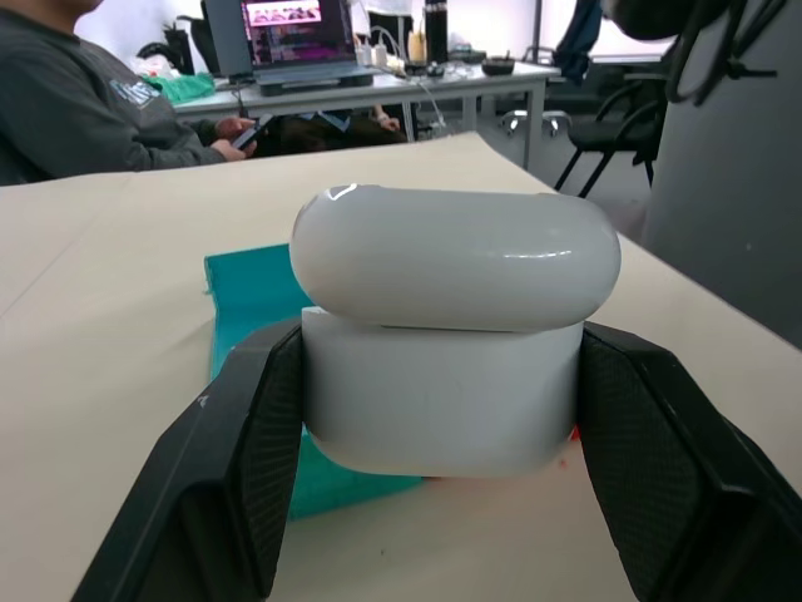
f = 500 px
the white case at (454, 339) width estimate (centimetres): 5.0
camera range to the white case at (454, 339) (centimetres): 8.3
